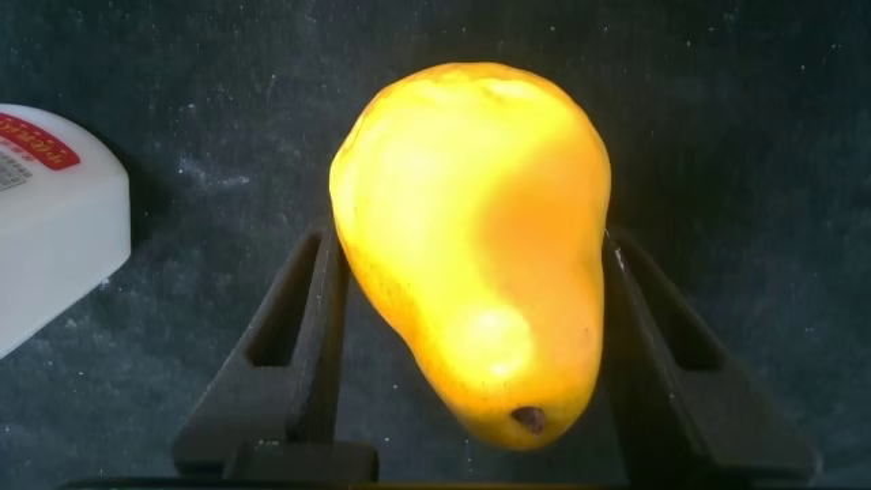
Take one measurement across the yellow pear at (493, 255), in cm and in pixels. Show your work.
Actual size: about 5.8 cm
Opposite edges: (343, 247), (600, 261)
Apparent size = sqrt((600 - 343)^2 + (261 - 247)^2) = 257 px
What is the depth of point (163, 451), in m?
0.19
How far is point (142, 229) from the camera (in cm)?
14.2
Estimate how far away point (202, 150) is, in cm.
13.1
